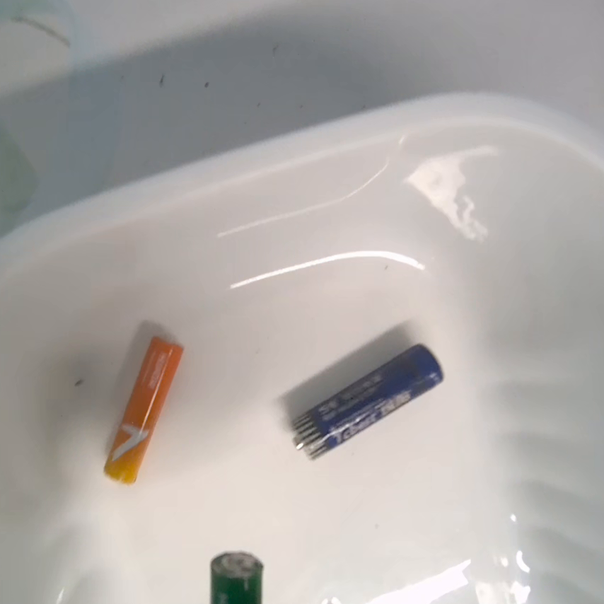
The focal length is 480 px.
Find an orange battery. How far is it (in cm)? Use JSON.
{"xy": [162, 353], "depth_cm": 14.3}
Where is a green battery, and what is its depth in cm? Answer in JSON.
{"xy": [237, 571], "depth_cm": 8.9}
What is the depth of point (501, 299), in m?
0.151
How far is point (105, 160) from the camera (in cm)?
14.4
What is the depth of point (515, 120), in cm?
8.8
